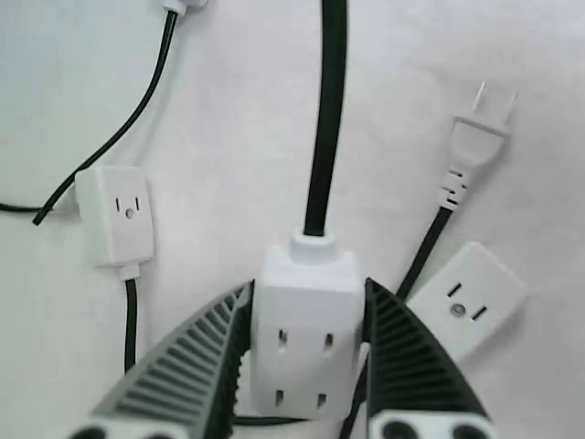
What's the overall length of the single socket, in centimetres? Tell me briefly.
Roughly 4.5cm.
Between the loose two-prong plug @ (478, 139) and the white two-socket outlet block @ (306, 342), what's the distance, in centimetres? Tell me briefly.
Just about 10.4cm.
